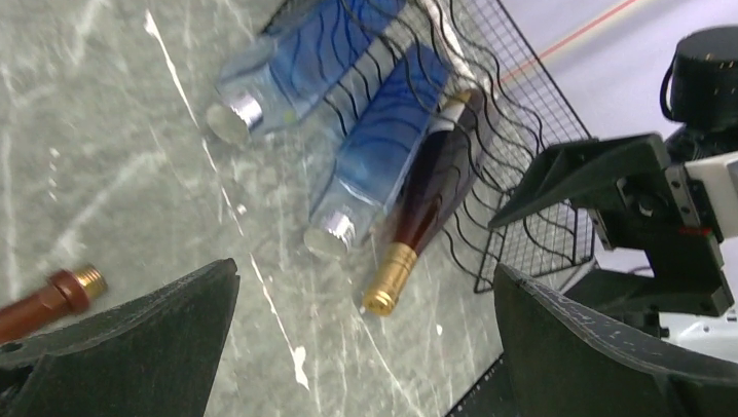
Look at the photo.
### Okay, how far behind point x=192, y=215 does point x=609, y=129 sit? Spell it out.
forty-two centimetres

### Checking: how far is point x=373, y=89 from my camera right now? Spell it out.
fifty-two centimetres

### Point x=577, y=141 further away than point x=226, y=311? (Y/N)
Y

### What is the Euclidean distance between point x=700, y=271 and point x=163, y=110? Spell it out.
forty-one centimetres

### Need the farther of point x=163, y=110 and point x=700, y=271 from the camera.
point x=163, y=110

### How far would I have to move to get from point x=609, y=129 to point x=226, y=311 in a straight line? Spell it out.
seventy-eight centimetres

